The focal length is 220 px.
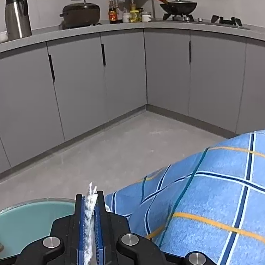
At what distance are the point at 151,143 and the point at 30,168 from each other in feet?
2.71

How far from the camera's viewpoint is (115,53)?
4.790 ft

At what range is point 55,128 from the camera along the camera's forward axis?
4.234ft

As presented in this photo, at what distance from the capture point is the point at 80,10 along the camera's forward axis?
4.494 ft

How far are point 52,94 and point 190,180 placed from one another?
3.587ft

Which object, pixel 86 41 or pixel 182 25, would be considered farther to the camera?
pixel 182 25

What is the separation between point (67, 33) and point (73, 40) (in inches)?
2.74

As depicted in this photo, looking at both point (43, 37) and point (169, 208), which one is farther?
point (43, 37)

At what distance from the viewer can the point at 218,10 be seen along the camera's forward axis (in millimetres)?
1596

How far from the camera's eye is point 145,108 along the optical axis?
193.2 centimetres

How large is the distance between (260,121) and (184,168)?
4.005 feet

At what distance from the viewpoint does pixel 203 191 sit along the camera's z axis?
0.25 m

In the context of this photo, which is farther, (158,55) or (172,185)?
(158,55)

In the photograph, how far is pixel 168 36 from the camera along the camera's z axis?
4.899ft

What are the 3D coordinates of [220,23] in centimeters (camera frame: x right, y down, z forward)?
(70.4, -81.2, 140.6)

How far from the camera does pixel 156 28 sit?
5.022 ft

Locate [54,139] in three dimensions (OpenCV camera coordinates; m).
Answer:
(-0.489, 0.045, 1.312)
